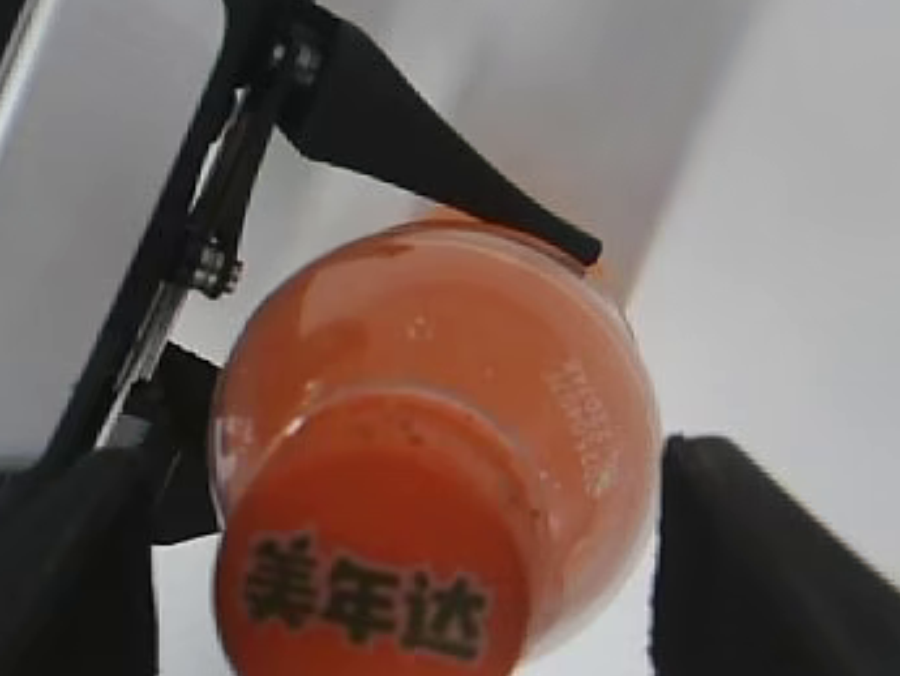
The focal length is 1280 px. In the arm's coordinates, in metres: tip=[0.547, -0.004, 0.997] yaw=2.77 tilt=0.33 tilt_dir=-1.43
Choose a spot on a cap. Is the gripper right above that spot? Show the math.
Cap: at (371, 557)
Going straight down, the gripper lands at: (408, 541)
Error right in the picture ≈ -0.002 m
Error up in the picture ≈ 0.002 m
Picture right, in the arm's axes = (cos(yaw), sin(yaw)) = (cos(2.77), sin(2.77)) = (-0.932, 0.363)
Picture up, in the arm's axes = (-sin(yaw), cos(yaw)) = (-0.363, -0.932)
Move = error right * picture right + error up * picture up = -0.002 * (-0.932, 0.363) + 0.002 * (-0.363, -0.932) = (0.001, -0.003) m
Goal = tip + move = (0.547, -0.004) + (0.001, -0.003) = (0.548, -0.007) m
Distance to move = sqrt(0.001^2 + (-0.003)^2) = 0.003 m
Lined up (within 0.02 m)? 0.003 < 0.02, so yes
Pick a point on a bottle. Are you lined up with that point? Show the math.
Bottle: at (434, 413)
Going straight down, the gripper lands at: (408, 541)
Error right in the picture ≈ 0.003 m
Error up in the picture ≈ 0.013 m
Picture right, in the arm's axes = (cos(yaw), sin(yaw)) = (cos(2.77), sin(2.77)) = (-0.932, 0.363)
Picture up, in the arm's axes = (-sin(yaw), cos(yaw)) = (-0.363, -0.932)
Move = error right * picture right + error up * picture up = 0.003 * (-0.932, 0.363) + 0.013 * (-0.363, -0.932) = (-0.008, -0.011) m
Goal = tip + move = (0.547, -0.004) + (-0.008, -0.011) = (0.539, -0.015) m
Distance to move = sqrt((-0.008)^2 + (-0.011)^2) = 0.014 m
Lined up (within 0.02 m)? 0.014 < 0.02, so yes
